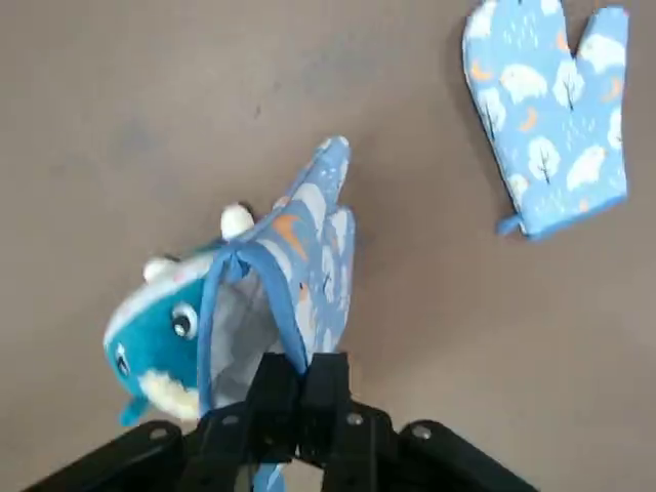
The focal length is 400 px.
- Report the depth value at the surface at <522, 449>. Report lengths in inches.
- About 23.4in.
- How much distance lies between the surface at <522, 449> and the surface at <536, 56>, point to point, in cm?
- About 54.1cm.
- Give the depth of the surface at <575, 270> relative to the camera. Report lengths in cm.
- About 50.3cm.
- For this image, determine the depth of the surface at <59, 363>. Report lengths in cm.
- About 47.1cm.
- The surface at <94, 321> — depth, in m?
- About 0.459m.
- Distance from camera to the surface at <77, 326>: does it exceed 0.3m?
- Yes.
